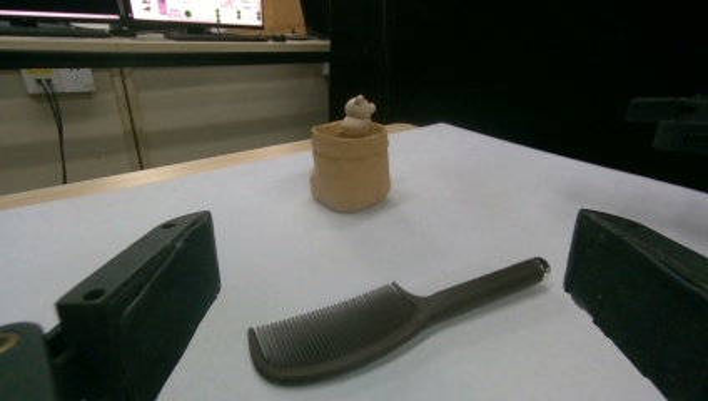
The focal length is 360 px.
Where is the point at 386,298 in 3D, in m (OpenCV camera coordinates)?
(0.022, 0.066, 0.246)

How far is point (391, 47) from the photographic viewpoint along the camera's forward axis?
148.3 centimetres

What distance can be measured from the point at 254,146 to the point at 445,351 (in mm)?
1614

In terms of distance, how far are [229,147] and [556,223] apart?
1494 mm

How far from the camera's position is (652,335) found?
0.221 ft

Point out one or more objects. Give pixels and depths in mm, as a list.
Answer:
- cup (349, 166): 339 mm
- comb (384, 321): 225 mm

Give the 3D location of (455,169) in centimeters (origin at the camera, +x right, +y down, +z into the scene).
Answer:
(13.7, -4.3, 49.4)

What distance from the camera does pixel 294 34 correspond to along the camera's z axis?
2075 mm

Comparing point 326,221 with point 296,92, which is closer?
point 326,221

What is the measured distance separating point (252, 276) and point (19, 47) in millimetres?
1237

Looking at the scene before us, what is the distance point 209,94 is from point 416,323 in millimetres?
1488

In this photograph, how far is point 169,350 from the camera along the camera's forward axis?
70 millimetres

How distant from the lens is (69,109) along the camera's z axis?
3.827ft

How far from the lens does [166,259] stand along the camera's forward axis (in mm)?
70

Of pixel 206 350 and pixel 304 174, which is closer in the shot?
pixel 206 350

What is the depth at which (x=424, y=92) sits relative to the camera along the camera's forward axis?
4.487 feet

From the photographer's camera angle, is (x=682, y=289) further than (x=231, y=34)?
No

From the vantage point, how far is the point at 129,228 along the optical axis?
31.7cm
